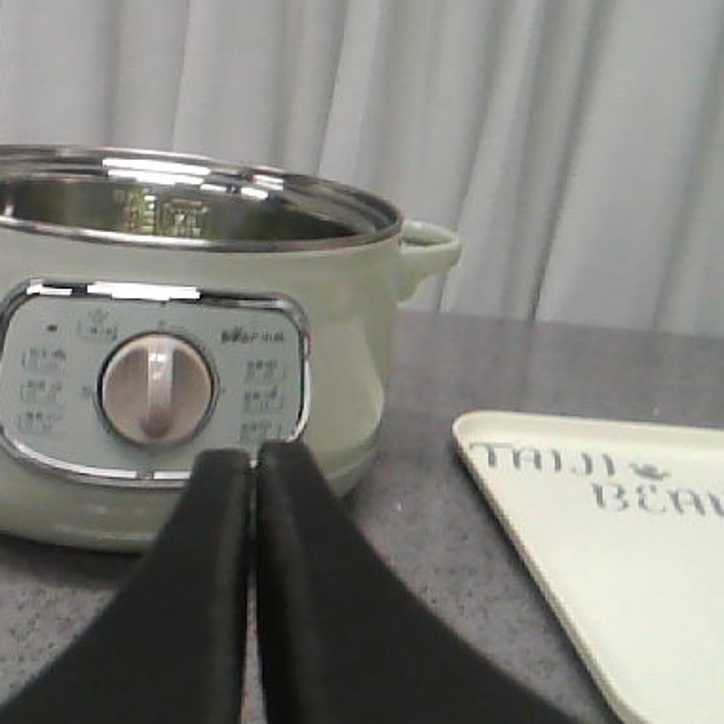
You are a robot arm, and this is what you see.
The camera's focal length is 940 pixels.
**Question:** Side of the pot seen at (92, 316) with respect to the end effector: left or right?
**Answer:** left

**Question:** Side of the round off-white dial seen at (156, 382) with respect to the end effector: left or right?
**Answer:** left

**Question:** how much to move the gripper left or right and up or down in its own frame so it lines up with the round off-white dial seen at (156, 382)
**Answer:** 2.7 cm to the left and 8.2 cm down

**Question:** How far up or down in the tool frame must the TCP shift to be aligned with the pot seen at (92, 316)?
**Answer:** 6.4 cm down

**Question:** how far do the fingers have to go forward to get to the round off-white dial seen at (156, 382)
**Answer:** ~18.5 cm

